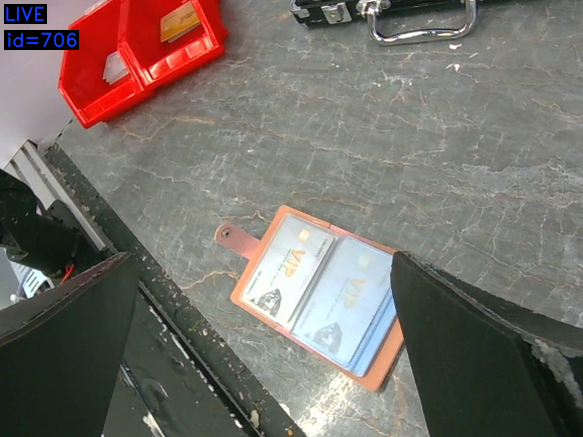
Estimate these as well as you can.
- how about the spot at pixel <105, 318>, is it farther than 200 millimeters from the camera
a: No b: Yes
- a
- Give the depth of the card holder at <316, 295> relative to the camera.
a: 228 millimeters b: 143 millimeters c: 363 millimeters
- c
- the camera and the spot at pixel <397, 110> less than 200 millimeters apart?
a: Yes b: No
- b
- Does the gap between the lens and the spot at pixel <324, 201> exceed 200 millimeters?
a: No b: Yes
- b
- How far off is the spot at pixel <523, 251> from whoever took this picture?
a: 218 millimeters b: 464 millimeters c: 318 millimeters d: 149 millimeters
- c
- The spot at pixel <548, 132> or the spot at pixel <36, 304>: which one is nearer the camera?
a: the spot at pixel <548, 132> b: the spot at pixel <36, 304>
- b
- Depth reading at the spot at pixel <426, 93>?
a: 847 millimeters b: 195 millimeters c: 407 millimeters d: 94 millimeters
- c
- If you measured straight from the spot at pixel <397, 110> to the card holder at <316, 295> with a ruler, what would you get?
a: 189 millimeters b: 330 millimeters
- a
